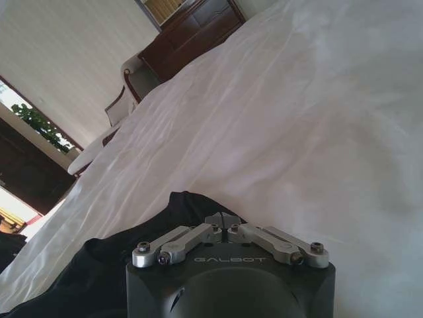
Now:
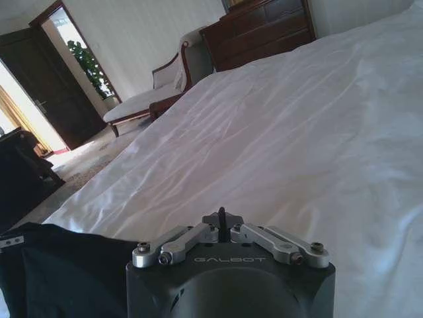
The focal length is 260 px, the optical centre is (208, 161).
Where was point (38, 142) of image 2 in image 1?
[3, 219]
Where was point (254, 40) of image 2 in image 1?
[194, 49]
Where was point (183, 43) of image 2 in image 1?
[124, 71]
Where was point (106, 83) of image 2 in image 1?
[63, 137]
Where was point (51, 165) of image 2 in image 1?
[25, 237]
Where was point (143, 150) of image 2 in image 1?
[86, 188]
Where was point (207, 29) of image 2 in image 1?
[145, 51]
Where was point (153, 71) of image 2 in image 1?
[106, 110]
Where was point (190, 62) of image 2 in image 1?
[138, 88]
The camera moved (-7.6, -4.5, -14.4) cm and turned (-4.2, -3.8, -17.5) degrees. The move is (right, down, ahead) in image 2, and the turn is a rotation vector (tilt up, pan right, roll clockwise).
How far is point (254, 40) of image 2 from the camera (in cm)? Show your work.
Match in image 1: (194, 49)
Lens distortion: small
Without the rotation = (194, 49) rotated by (4.2, 3.8, 17.5) degrees = (249, 29)
Parallax in y = 29 - 40 = -11 px
Pixels from centre = 29 - 161 = -132 px
Depth = (focal length · move down - pixels from centre · move ahead) / parallax = (260 · (-4.5) - (-132) · (-14.4)) / (-11) = (-1170 - 1900.8) / (-11) = -3070.8 / (-11) = 279.2 cm
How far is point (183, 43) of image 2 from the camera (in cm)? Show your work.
Match in image 1: (124, 71)
Lens distortion: small
Without the rotation = (124, 71) rotated by (4.2, 3.8, 17.5) degrees = (174, 32)
Parallax in y = 32 - 43 = -11 px
Pixels from centre = 32 - 161 = -129 px
Depth = (focal length · move down - pixels from centre · move ahead) / parallax = (260 · (-4.5) - (-129) · (-14.4)) / (-11) = (-1170 - 1857.6) / (-11) = -3027.6 / (-11) = 275.2 cm
